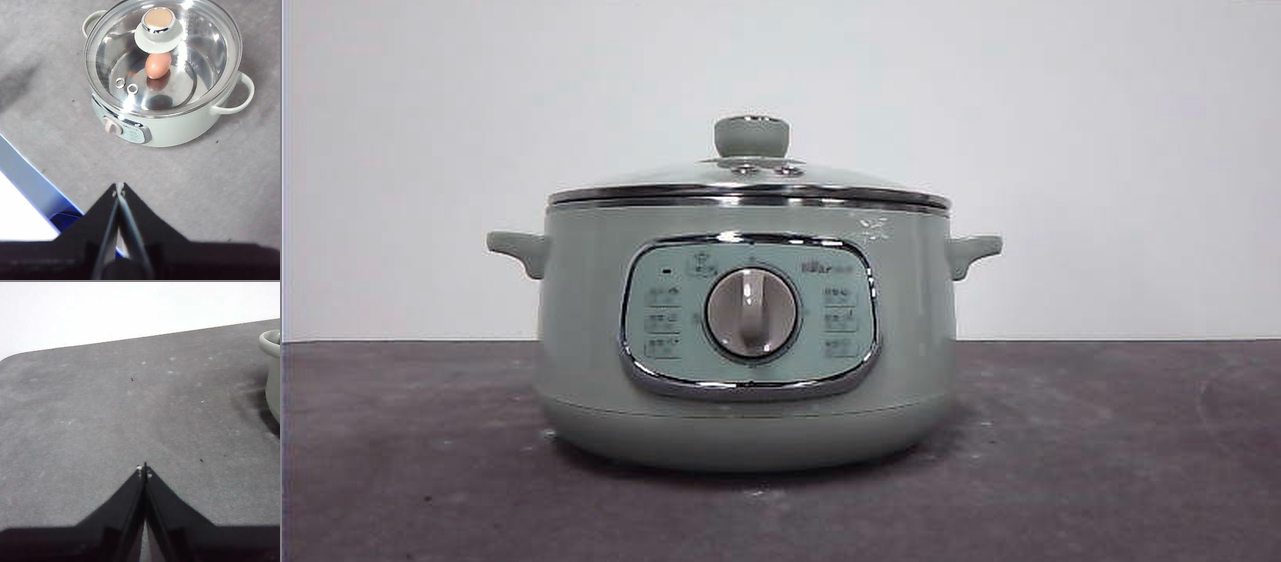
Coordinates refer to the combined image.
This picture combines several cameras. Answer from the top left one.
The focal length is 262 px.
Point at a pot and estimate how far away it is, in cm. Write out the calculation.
Pixel: (179, 128)
Endpoints: (88, 84), (241, 56)
Apparent size = sqrt((241 - 88)^2 + (84 - 56)^2) = 156 px
Actual size: about 22.5 cm
Distance = focal length * actual size / apparent size = 262 * 22.5 / 156 = 37.8 cm
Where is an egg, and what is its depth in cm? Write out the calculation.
Pixel: (158, 65)
Endpoints: (145, 67), (170, 65)
Apparent size = sqrt((170 - 145)^2 + (67 - 65)^2) = 25 px
Actual size: about 4.5 cm
Distance = focal length * actual size / apparent size = 262 * 4.5 / 25 = 47.2 cm
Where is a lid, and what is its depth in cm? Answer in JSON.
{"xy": [190, 52], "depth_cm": 48.0}
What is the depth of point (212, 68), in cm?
44.3
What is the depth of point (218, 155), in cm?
47.0
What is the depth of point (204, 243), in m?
0.059
